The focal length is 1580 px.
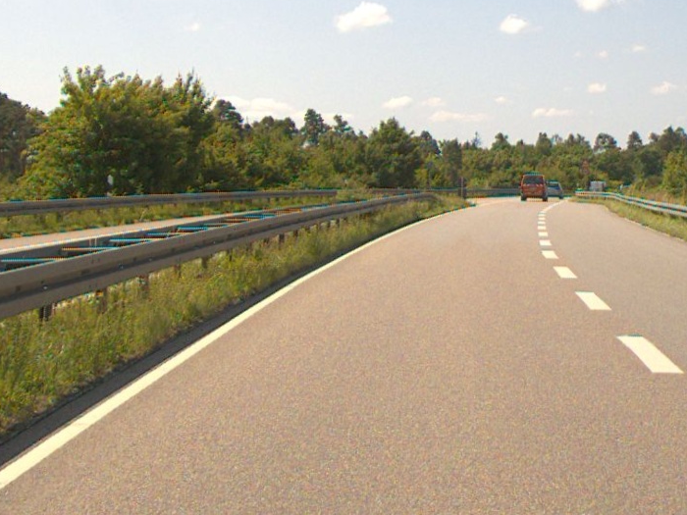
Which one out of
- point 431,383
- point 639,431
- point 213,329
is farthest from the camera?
point 213,329

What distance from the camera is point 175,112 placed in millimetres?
64091

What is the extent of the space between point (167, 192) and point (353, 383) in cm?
5067

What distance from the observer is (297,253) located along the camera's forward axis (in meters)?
26.5

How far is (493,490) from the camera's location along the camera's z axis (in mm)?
7876

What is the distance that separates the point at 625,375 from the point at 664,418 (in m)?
2.32

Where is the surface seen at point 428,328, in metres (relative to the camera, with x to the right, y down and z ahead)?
(0.87, 0.68, 16.24)

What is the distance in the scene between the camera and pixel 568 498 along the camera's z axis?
7571 millimetres

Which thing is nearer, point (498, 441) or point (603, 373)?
point (498, 441)

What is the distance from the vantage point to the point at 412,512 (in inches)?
291

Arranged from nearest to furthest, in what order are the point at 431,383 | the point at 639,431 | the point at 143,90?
the point at 639,431 → the point at 431,383 → the point at 143,90

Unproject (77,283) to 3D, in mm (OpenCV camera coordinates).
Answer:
(-2060, 188, 12585)

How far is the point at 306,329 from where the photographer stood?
16.1m

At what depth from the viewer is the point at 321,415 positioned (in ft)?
33.5

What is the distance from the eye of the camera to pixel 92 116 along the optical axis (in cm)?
6127

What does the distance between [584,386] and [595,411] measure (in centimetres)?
123

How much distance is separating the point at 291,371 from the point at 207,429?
294cm

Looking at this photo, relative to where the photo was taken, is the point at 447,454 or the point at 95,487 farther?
the point at 447,454

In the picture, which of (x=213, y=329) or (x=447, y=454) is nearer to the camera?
(x=447, y=454)

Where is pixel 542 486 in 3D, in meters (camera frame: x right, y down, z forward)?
(1.00, 1.10, 7.98)

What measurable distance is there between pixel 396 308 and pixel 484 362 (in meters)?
5.57

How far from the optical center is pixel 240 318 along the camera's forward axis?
1723 cm

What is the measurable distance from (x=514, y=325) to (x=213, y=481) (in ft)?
28.9
